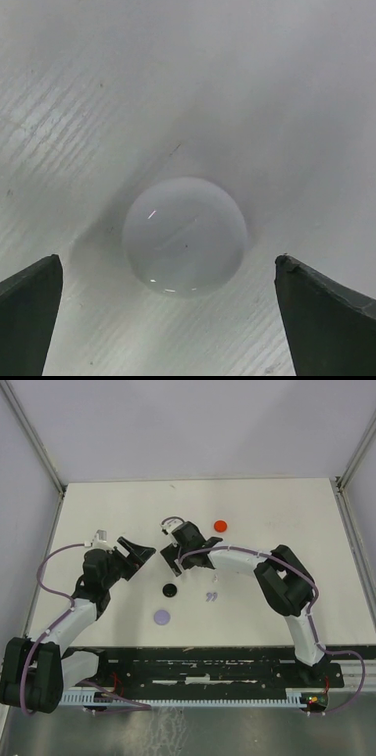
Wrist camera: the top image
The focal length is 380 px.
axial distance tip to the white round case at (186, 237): 1.6 centimeters
